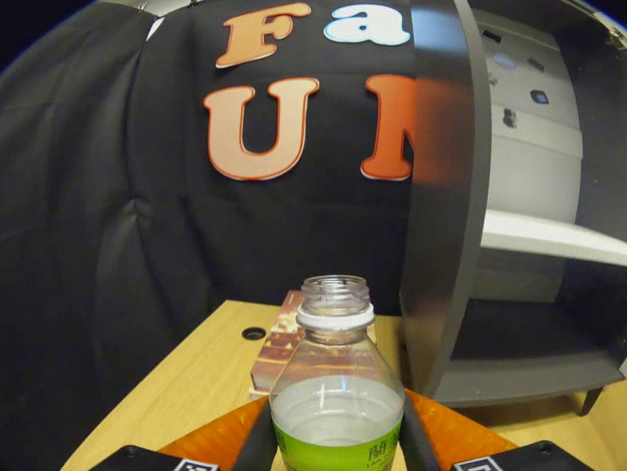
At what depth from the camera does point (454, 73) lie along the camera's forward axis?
20.9 centimetres

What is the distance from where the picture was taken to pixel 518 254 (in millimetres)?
414

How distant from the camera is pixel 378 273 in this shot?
689 mm

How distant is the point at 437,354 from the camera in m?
0.22

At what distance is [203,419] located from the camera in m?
0.33

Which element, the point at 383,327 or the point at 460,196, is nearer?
the point at 460,196

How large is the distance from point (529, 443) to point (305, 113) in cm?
88.1

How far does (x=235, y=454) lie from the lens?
69 millimetres

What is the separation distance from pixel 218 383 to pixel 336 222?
1.590 ft

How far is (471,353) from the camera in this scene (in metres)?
0.29

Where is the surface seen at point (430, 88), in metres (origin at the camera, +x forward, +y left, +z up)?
(0.320, -0.155, 0.243)

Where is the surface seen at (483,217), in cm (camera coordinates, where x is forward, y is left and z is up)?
(18.4, -12.7, 1.9)

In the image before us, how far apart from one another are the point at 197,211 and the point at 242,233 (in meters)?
0.16

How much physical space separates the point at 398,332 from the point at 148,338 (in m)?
0.76

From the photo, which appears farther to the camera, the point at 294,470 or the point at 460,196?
the point at 460,196

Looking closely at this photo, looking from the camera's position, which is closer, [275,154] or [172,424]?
[172,424]

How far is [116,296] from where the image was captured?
65.3 centimetres

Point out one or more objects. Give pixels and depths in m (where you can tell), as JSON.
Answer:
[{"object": "clear uncapped bottle", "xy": [337, 442]}, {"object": "white shelf", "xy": [566, 241], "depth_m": 0.172}, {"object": "grey cabinet", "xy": [447, 215], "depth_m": 0.242}, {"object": "wooden table", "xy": [190, 399], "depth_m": 0.374}, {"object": "flat reddish box", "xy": [278, 346], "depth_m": 0.358}]
